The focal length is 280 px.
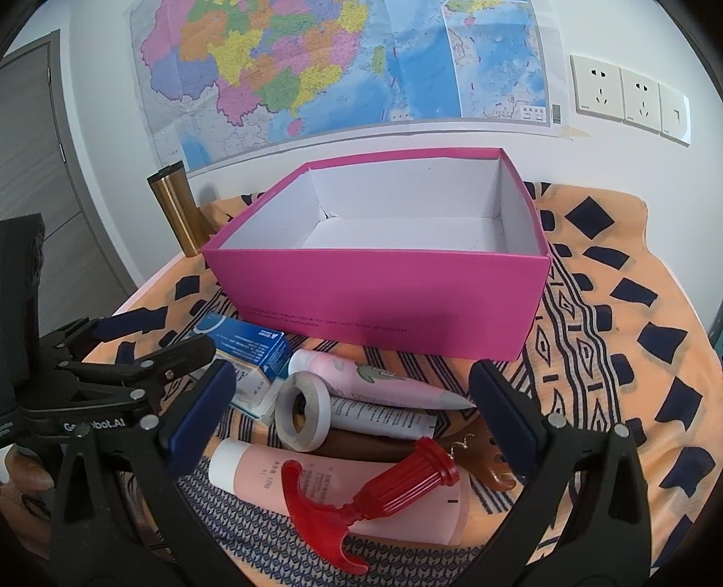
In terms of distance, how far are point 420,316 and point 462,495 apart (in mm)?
128

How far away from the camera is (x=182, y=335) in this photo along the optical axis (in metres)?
0.310

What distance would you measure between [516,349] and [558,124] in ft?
1.046

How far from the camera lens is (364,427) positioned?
164mm

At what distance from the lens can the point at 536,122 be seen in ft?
0.878

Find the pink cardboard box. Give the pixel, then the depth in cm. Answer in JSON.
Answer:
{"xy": [380, 298], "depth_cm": 19.5}

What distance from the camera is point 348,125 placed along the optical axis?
15.20 inches

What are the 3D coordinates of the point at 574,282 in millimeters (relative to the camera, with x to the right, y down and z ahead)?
(248, -1, 235)

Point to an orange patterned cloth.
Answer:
[633, 280]

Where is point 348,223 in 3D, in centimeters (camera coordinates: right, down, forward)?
(-0.3, -9.4, 42.6)

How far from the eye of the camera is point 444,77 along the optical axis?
0.936 feet

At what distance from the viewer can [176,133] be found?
1.700 ft

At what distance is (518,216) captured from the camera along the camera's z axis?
0.732ft

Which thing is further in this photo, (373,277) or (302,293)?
(302,293)

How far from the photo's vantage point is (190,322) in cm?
32.9

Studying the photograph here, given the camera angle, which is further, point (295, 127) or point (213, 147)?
point (213, 147)

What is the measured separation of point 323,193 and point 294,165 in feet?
0.334

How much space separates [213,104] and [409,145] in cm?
41.1
